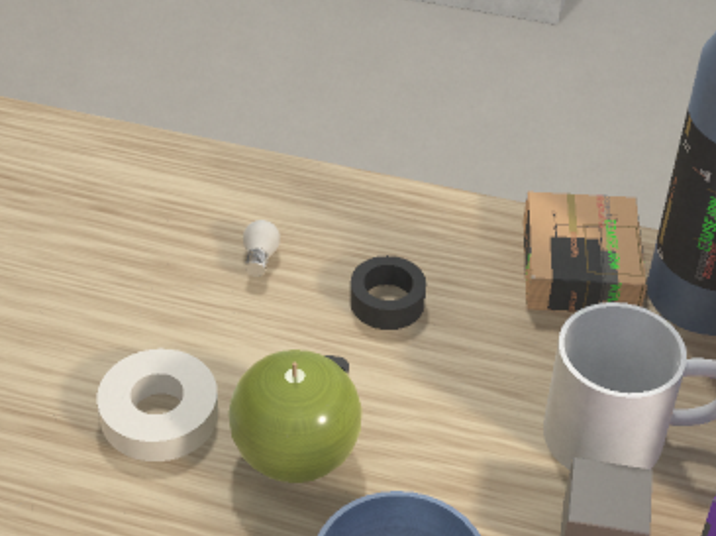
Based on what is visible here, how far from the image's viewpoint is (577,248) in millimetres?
929

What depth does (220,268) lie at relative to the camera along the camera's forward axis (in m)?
0.950

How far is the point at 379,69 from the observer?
2635 mm

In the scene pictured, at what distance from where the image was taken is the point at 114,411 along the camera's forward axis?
83.7 centimetres

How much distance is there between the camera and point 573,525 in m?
0.763

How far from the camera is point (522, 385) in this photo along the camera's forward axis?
88.4cm

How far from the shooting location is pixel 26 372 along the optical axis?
881mm

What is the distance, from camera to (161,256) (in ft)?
3.138

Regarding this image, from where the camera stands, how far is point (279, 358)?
80.5cm
